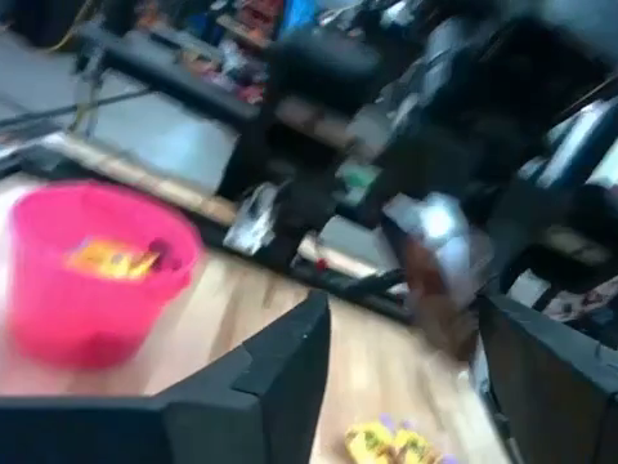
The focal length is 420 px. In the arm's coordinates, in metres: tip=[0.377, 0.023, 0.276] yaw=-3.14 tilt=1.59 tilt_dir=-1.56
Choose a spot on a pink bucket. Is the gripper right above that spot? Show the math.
Pink bucket: pixel (89, 276)
Where the gripper would land: (407, 308)
Offset right in the image ~ -0.159 m
Offset up in the image ~ 0.181 m
Image right, in the arm's axes = (cos(yaw), sin(yaw)) = (cos(-3.14), sin(-3.14)) = (-1.000, -0.002)
Image up, in the arm's axes = (-sin(yaw), cos(yaw)) = (0.002, -1.000)
Move = offset right * image right + offset up * image up = -0.159 * (-1.000, -0.002) + 0.181 * (0.002, -1.000) = (0.159, -0.181) m
New position = tip + move = (0.377, 0.023) + (0.159, -0.181) = (0.536, -0.158) m
Distance to move = sqrt(0.159**2 + (-0.181)**2) = 0.241 m
Lined up (within 0.02 m)? 0.241 >= 0.02, so no
